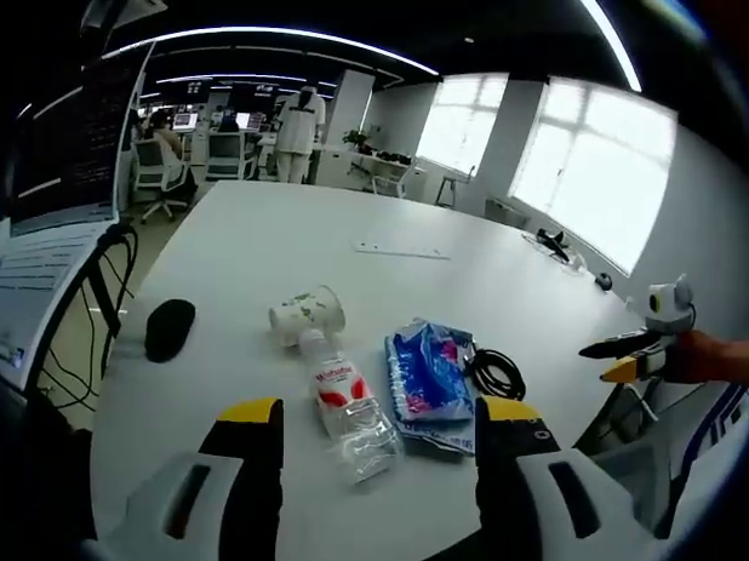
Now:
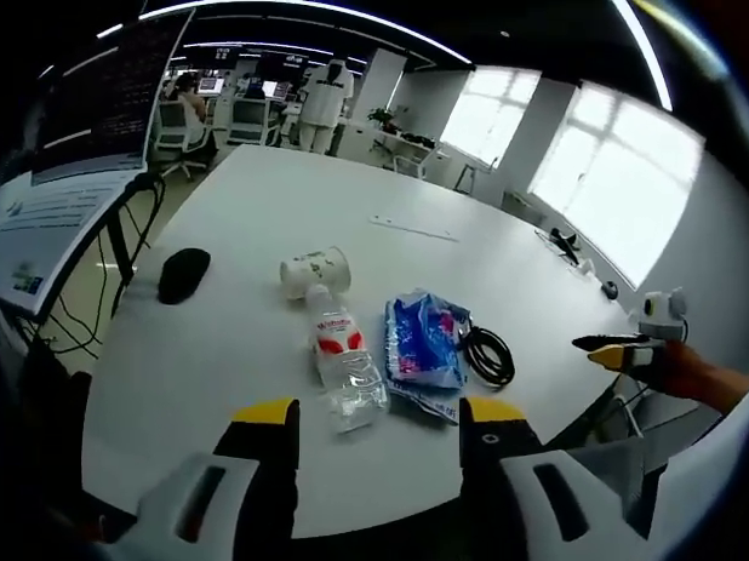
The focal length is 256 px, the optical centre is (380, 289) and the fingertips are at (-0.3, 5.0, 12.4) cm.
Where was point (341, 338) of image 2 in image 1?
[343, 388]
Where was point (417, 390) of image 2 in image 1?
[429, 428]
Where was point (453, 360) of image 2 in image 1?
[462, 389]
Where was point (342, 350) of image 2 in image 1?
[346, 402]
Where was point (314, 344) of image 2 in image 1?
[315, 396]
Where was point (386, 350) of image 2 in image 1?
[391, 391]
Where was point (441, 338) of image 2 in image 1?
[446, 368]
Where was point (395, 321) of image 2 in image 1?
[397, 357]
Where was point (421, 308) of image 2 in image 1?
[422, 340]
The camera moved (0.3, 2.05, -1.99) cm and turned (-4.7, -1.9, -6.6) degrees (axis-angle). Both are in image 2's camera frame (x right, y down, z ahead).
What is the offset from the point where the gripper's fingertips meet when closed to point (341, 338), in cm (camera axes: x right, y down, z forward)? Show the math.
Match in image 1: (343, 388)
Lens distortion: too large to triangulate
Depth: about 25.3 cm
Right of the camera: about -4.0 cm
Down from the camera: about 5.0 cm
From the fingertips = (right, down, depth) - fingertips = (-4.0, 5.0, 25.3) - (-0.3, 5.0, 12.4) = (-3.7, 0.0, 12.9) cm
Between the fingers? no
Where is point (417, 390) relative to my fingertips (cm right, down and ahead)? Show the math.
Match in image 1: (429, 428)
Lens distortion: too large to triangulate
Depth: about 28.2 cm
Right of the camera: about 4.3 cm
Down from the camera: about 11.9 cm
From the fingertips = (right, down, depth) - fingertips = (4.3, 11.9, 28.2) - (-0.3, 5.0, 12.4) = (4.6, 6.9, 15.8) cm
Between the fingers? no
